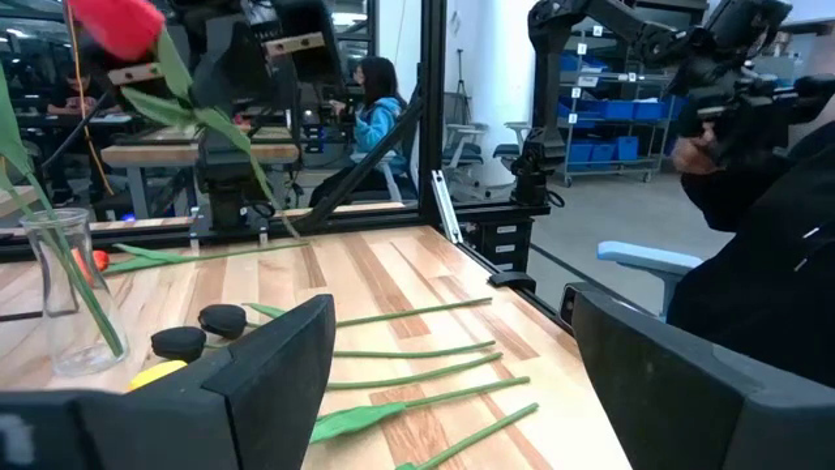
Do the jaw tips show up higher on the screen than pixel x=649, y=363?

Yes

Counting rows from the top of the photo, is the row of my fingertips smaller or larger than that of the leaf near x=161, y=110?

Larger

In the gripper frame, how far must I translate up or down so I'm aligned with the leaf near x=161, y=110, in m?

Up by 0.041 m

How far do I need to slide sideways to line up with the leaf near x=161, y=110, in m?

Left by 0.194 m

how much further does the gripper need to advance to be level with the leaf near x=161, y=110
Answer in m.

~0.211 m

